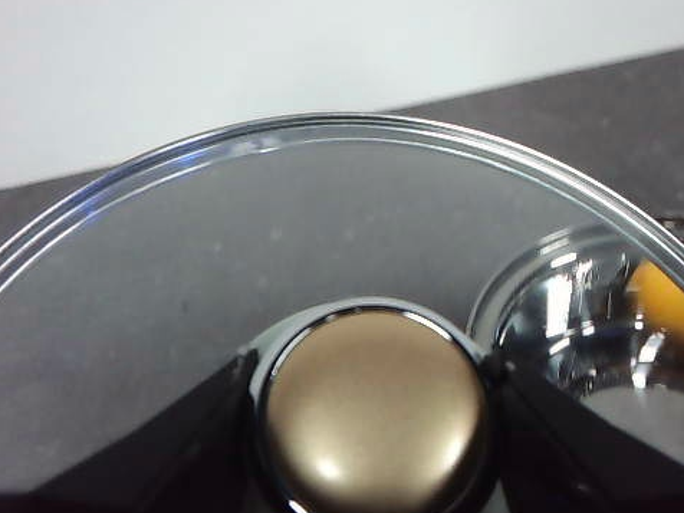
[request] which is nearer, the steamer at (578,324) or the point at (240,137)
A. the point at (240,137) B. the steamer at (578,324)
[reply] A.
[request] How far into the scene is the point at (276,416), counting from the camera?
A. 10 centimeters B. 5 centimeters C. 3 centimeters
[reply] A.
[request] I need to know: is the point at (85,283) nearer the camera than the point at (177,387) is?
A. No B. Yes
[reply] A.
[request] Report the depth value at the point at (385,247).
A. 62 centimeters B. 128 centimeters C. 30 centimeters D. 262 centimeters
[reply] A.
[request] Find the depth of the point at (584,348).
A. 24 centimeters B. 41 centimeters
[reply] B.
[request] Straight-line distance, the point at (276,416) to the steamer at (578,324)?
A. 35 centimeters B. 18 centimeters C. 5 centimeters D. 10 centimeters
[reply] A.
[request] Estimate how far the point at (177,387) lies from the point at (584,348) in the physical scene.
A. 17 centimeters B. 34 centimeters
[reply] B.
